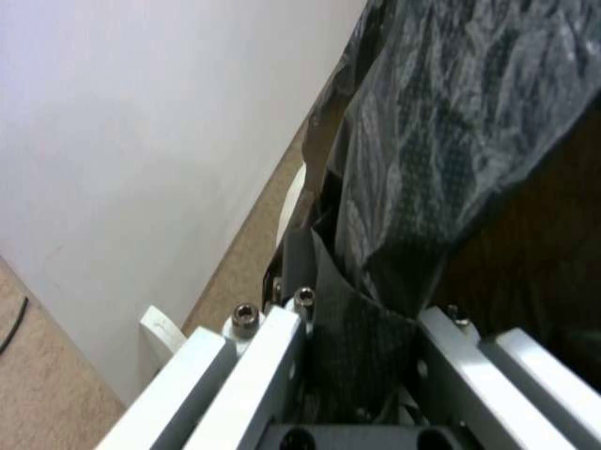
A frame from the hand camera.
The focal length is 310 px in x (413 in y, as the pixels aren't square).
> If I'm looking through this camera, how far away is the surface at (113, 253)? Roughly is fine.
345 millimetres
> Tell me the distance from the viewpoint to the surface at (173, 34). Roughly is fine.
371 millimetres
> Depth check: which is nearer the camera, the surface at (241, 319) or the surface at (168, 185)?
The surface at (241, 319)
> What's the depth to the surface at (273, 178)? Roughly is fine.
703 millimetres
> What's the depth to the surface at (375, 170)? Roughly is fine.
78 millimetres
> i need the depth for the surface at (124, 167)
Roughly is fine.
341 millimetres
